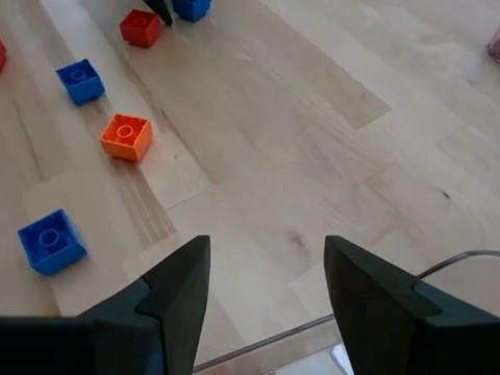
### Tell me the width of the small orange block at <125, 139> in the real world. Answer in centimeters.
approximately 3.8 cm

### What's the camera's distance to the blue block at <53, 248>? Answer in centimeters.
approximately 22.8 cm

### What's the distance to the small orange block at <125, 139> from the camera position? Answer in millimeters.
approximately 279 mm

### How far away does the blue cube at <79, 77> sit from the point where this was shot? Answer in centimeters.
approximately 32.6 cm

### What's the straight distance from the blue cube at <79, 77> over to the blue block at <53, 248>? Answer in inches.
approximately 7.1 in

